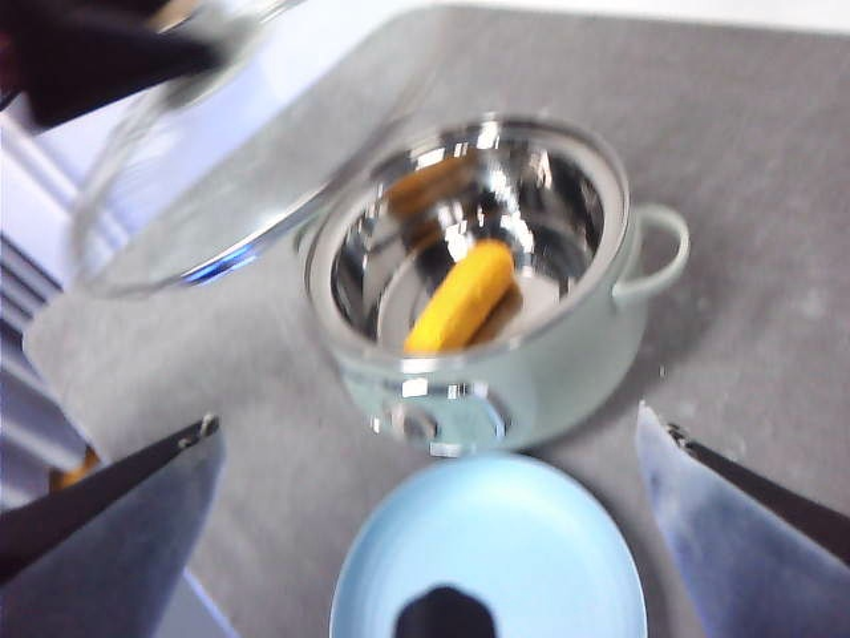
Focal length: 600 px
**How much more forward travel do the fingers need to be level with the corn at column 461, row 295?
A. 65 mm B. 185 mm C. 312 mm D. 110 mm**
C

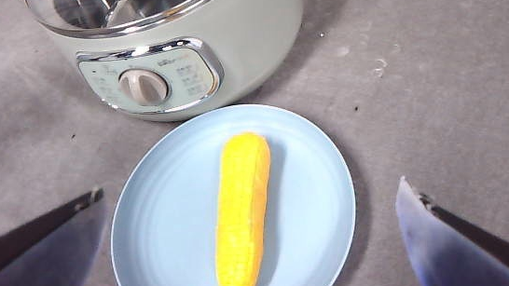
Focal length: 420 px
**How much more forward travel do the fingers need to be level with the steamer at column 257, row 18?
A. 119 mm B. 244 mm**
B

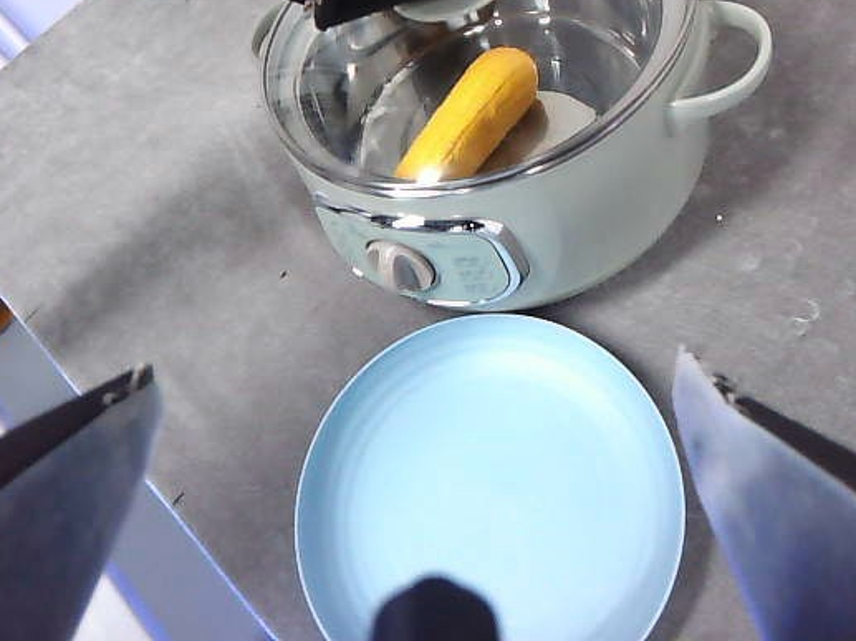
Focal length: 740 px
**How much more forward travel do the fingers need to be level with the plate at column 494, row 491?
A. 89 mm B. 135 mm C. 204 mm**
C

